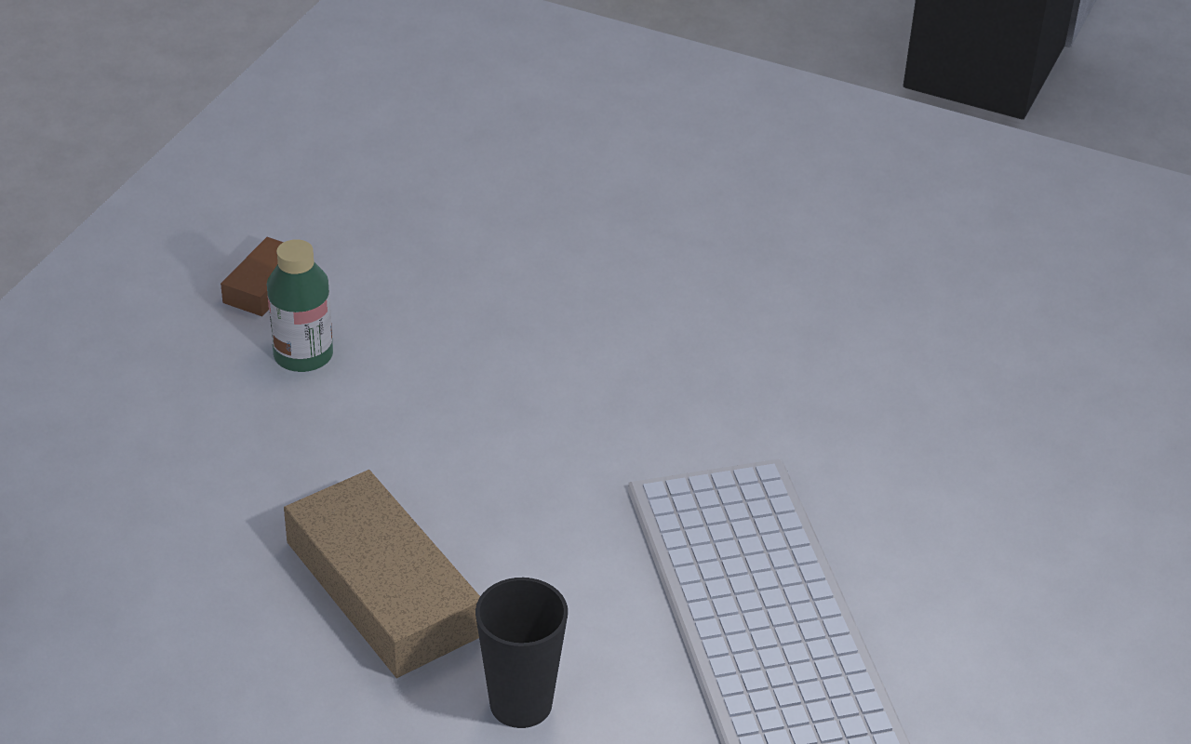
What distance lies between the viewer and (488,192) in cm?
206.4

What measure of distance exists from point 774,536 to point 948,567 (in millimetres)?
140

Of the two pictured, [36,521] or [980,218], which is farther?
[980,218]

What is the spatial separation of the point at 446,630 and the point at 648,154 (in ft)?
2.19

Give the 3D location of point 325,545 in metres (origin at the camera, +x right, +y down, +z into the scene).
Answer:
(-0.206, 0.132, 1.653)

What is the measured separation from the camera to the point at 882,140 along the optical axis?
7.038ft

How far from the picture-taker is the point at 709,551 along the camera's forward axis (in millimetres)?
1693

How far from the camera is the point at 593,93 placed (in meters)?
2.19

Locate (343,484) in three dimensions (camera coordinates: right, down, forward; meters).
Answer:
(-0.198, 0.088, 1.703)

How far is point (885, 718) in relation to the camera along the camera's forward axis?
1.57m

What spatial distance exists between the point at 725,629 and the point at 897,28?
2.05 m

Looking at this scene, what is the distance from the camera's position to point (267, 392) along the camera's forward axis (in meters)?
1.84

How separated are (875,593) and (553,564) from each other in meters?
0.25

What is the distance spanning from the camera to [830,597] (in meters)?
1.66

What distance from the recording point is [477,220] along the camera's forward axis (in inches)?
79.92

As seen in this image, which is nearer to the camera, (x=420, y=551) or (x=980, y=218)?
(x=420, y=551)

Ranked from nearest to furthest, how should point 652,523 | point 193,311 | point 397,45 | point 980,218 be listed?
point 652,523 < point 193,311 < point 980,218 < point 397,45
